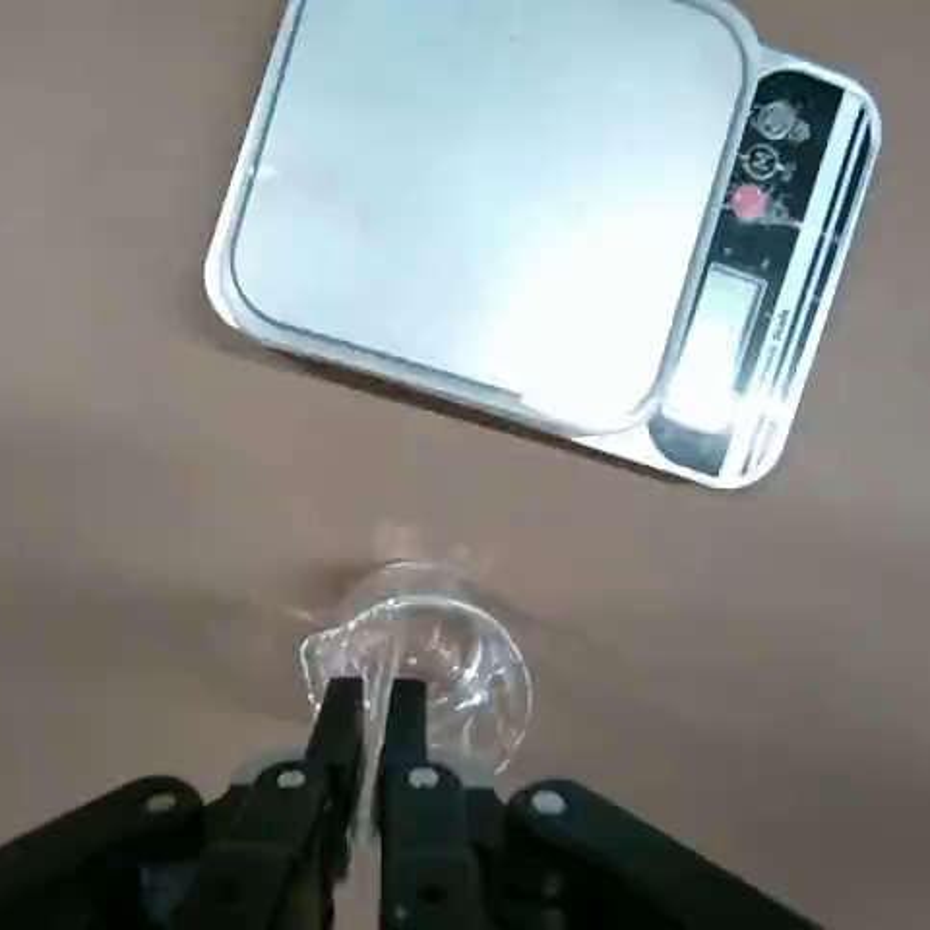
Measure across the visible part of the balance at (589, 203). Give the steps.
Real size ≈ 20.0 cm
Edge pixels: (259, 98), (836, 283)
Apparent size = sqrt((836 - 259)^2 + (283 - 98)^2) = 606 px
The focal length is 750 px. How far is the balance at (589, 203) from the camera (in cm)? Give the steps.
Depth = focal length * real size / apparent size = 750 * 20.0 / 606 = 24.8 cm
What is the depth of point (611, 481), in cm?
27.5
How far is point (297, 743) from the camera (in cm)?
27.3
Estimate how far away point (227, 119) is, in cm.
26.0
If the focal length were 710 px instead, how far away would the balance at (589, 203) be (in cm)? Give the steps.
Depth = focal length * real size / apparent size = 710 * 20.0 / 606 = 23.4 cm
